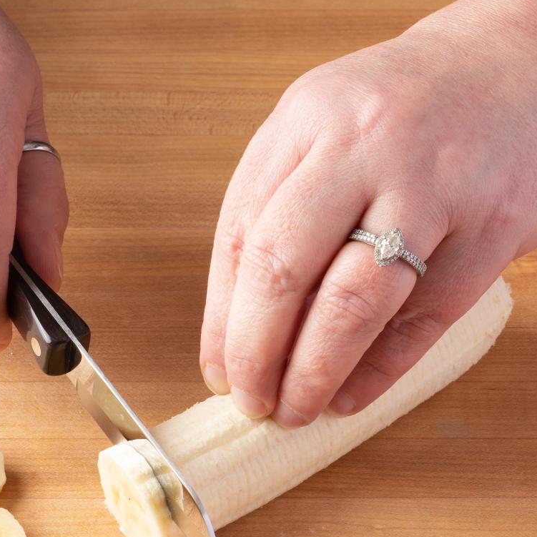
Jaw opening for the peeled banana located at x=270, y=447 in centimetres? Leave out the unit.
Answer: 3.1
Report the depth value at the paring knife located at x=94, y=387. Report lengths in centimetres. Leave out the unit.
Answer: 49.6
